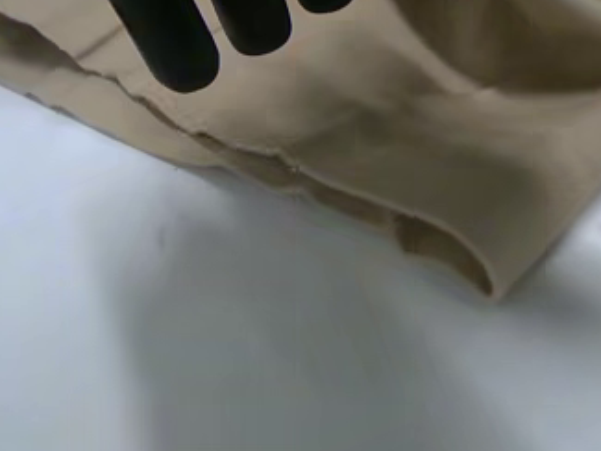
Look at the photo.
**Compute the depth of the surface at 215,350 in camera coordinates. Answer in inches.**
roughly 7.1 in

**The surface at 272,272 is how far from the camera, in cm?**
roughly 19.0 cm

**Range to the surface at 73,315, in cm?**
roughly 20.1 cm

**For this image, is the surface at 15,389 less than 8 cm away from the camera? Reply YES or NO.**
NO

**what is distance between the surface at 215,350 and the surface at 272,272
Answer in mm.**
roughly 24 mm

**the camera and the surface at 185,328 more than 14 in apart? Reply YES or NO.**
NO

